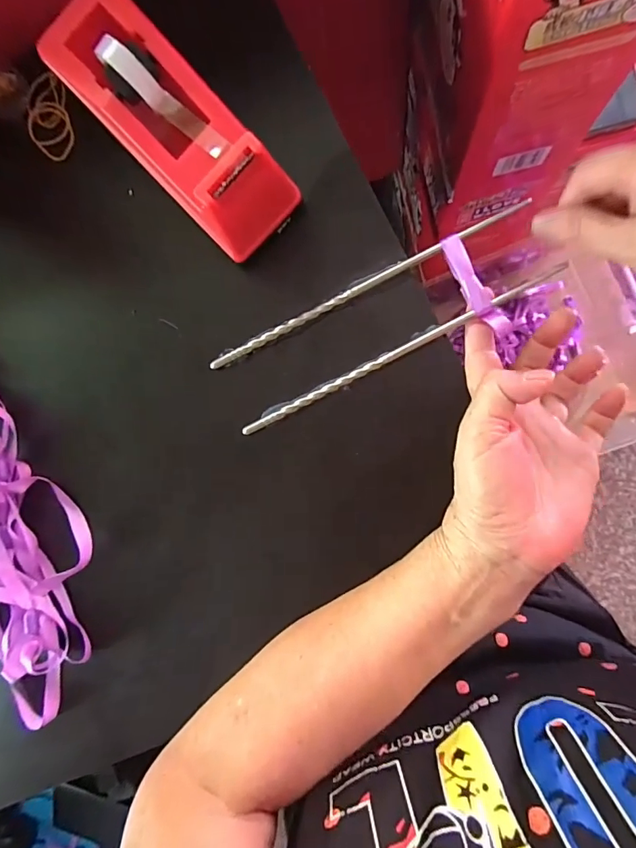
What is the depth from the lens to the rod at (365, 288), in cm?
28.4
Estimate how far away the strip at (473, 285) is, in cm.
27.2
